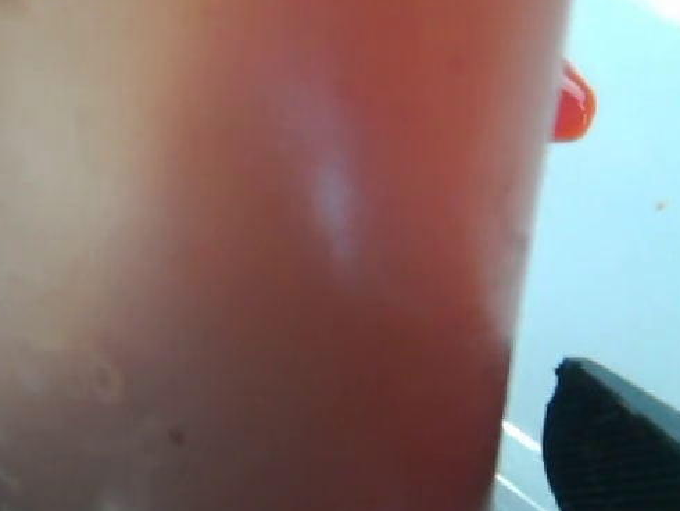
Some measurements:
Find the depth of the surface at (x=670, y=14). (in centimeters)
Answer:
In this image, the depth of the surface at (x=670, y=14) is roughly 18.5 centimeters.
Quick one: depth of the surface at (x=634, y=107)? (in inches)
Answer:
Along the camera's viewing axis, the surface at (x=634, y=107) is 7.4 inches out.
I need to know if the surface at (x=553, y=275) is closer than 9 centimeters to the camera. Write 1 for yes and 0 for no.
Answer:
0
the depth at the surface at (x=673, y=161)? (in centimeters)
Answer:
The range from the camera to the surface at (x=673, y=161) is 18.3 centimeters.
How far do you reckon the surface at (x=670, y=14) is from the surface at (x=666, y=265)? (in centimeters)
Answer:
The direct distance between the surface at (x=670, y=14) and the surface at (x=666, y=265) works out to 6.6 centimeters.
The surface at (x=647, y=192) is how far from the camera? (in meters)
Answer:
The distance between the lens and the surface at (x=647, y=192) is 0.186 meters.
